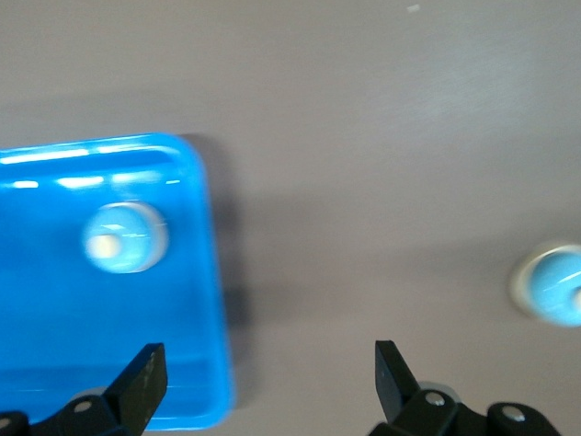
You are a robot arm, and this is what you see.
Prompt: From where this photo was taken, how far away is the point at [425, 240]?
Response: Approximately 30.1 cm

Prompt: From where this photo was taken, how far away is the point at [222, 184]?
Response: Approximately 31.2 cm

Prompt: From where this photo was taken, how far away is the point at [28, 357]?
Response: Approximately 36.1 cm

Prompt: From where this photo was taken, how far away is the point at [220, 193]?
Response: Approximately 31.3 cm

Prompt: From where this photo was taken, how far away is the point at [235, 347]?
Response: Approximately 33.6 cm

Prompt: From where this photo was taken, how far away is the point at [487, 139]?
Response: Approximately 28.3 cm

